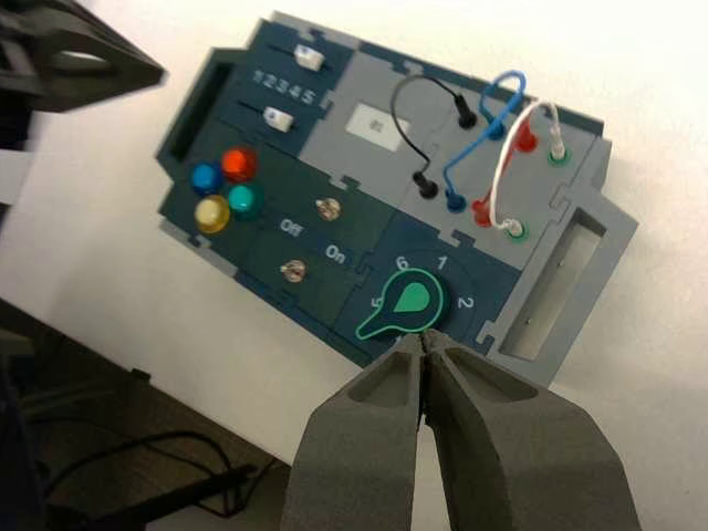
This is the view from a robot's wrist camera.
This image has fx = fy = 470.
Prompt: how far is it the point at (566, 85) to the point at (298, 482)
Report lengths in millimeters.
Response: That's roughly 410 millimeters.

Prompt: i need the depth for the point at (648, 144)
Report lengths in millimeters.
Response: 350 millimeters.

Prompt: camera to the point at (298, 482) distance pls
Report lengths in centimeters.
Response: Around 7.0 centimeters.

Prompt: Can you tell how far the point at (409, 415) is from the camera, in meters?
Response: It's about 0.082 meters away.

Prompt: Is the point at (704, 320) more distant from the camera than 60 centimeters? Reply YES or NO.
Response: NO

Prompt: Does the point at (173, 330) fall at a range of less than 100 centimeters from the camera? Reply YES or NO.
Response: YES

